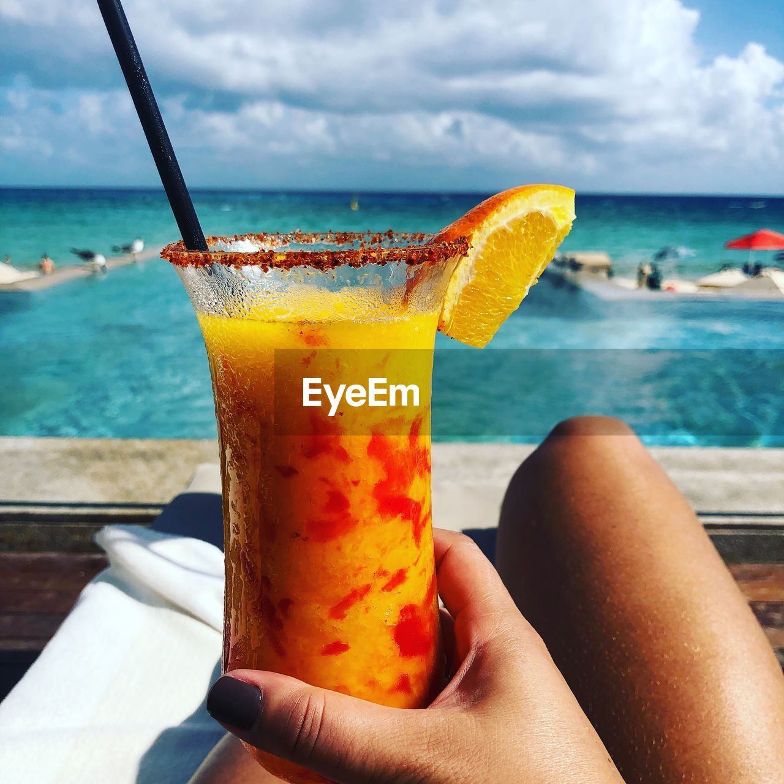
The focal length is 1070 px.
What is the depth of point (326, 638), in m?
0.28
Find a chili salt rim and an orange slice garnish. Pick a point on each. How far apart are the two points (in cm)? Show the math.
Chili salt rim: at (321, 257), depth: about 25.1 cm
Orange slice garnish: at (503, 257), depth: about 31.0 cm
Offset in the image plane: about 4.9 cm
Depth offset = 31.0 - 25.1 = 5.9 cm
Distance = sqrt(offset in the image plane^2 + depth offset^2) = sqrt(4.9^2 + 5.9^2) = 7.7 cm
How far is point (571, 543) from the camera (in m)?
0.38
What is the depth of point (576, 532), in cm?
38.6
